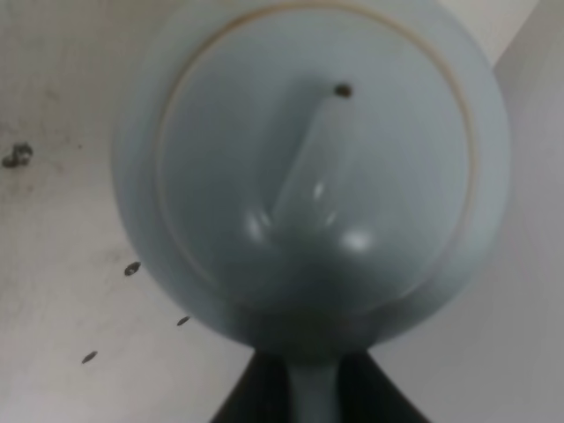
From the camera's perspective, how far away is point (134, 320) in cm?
32.8

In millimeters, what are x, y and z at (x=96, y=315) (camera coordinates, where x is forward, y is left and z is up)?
(298, 103, -55)

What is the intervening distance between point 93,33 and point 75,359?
0.21 metres

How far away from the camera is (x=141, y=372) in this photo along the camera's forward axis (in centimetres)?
38.6

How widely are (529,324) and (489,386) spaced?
68 millimetres

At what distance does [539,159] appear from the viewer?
0.44 m

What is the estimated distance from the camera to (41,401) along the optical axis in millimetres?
324

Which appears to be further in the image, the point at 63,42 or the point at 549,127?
the point at 549,127

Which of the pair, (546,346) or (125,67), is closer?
(125,67)

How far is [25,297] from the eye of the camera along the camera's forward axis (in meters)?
0.25

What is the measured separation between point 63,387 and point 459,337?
1.103 feet

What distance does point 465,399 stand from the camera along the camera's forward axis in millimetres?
490

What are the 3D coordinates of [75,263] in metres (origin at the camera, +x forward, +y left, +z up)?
(0.256, 0.098, -0.023)

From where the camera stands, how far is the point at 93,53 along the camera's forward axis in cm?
18.5

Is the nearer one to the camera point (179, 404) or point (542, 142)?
point (542, 142)

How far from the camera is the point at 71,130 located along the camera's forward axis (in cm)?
20.2

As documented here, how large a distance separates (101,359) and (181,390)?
143mm
